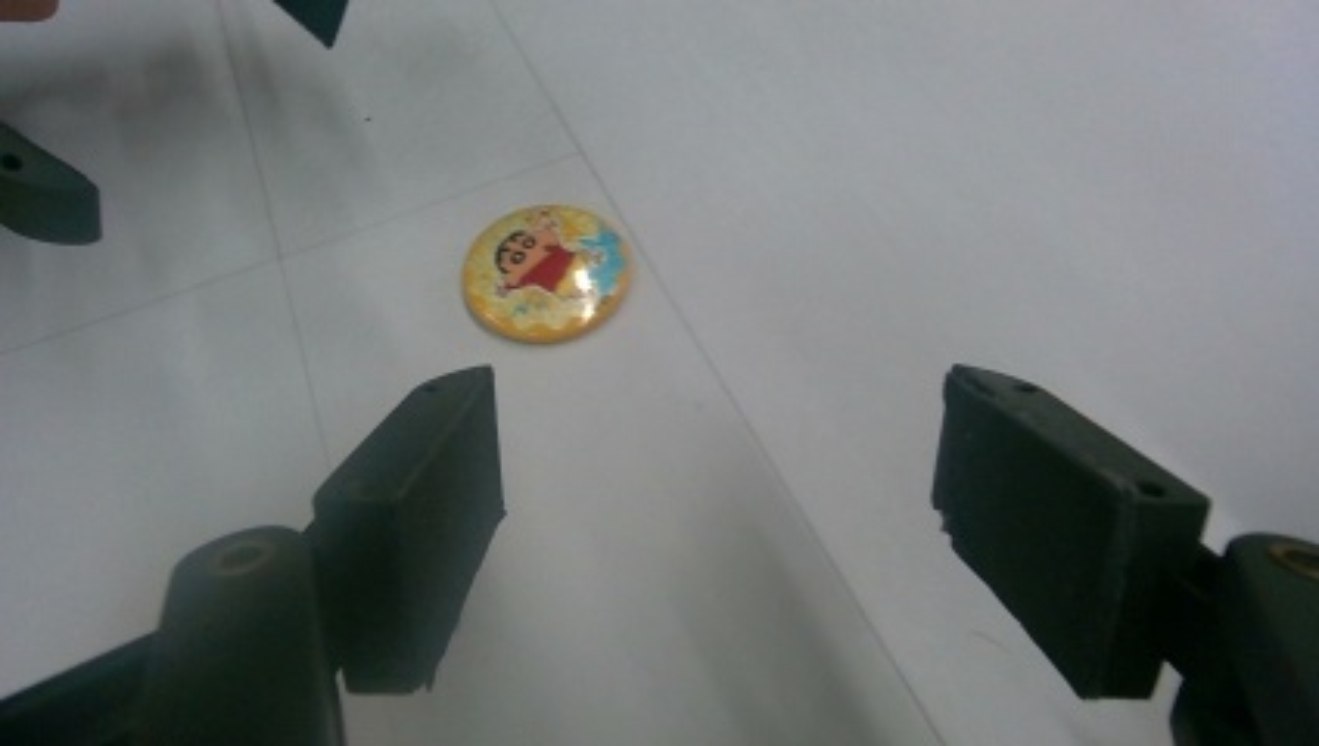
Question: will need to grip the round cartoon badge, how wide is it
In cm, please. Use a full sentence.
Answer: The real width of the round cartoon badge is roughly 4.3cm.

